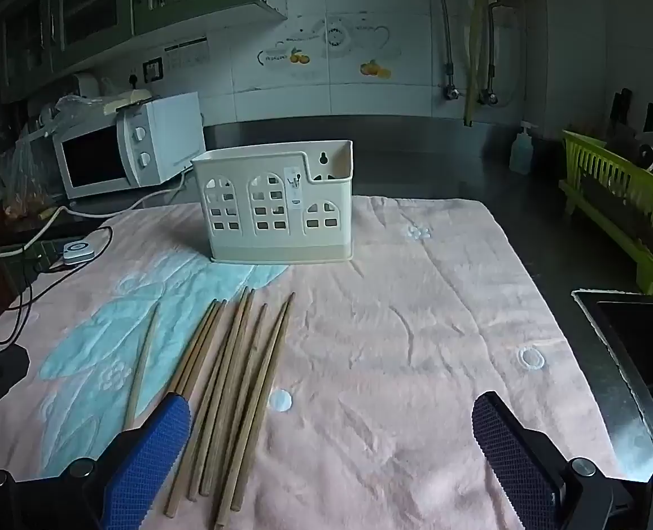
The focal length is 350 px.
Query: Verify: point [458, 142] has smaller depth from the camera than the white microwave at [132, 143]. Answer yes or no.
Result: No
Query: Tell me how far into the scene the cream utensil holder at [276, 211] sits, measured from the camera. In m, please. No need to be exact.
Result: 0.41 m
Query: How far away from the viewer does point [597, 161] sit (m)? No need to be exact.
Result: 0.49 m
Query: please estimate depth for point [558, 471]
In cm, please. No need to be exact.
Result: 6 cm
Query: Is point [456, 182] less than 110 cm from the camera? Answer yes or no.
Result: Yes
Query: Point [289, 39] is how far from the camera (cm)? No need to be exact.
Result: 96 cm
